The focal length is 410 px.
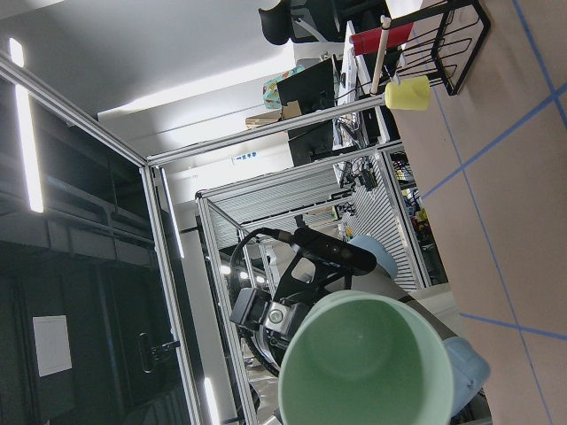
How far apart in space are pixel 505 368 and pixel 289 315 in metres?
1.07

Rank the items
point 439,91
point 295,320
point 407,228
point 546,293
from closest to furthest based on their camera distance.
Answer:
point 295,320 < point 546,293 < point 439,91 < point 407,228

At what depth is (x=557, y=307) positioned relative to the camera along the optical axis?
30.52 inches

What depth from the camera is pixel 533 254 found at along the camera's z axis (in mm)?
809

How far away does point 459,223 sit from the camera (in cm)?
114.6

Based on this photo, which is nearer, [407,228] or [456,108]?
[456,108]

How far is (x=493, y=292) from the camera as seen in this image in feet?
3.40

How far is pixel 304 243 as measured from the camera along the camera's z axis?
40.1 centimetres

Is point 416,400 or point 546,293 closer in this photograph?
point 416,400

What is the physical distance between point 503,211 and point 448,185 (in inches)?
10.68

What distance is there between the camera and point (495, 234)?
946mm

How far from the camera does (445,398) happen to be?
197mm

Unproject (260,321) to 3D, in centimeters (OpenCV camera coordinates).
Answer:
(-1.7, 8.0, 29.4)

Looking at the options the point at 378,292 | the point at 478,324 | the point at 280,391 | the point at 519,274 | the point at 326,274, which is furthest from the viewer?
the point at 478,324

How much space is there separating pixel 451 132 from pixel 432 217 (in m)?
0.40

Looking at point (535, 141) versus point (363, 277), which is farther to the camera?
point (535, 141)

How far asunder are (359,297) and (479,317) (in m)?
1.16

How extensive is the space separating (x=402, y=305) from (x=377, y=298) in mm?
18

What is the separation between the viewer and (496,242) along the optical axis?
952mm

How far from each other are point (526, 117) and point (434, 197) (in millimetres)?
588

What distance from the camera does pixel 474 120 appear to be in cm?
89.9

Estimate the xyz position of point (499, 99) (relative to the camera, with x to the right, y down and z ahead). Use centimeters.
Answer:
(41.1, -21.3, 77.8)

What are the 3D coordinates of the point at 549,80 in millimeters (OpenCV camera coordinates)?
(409, -201, 626)
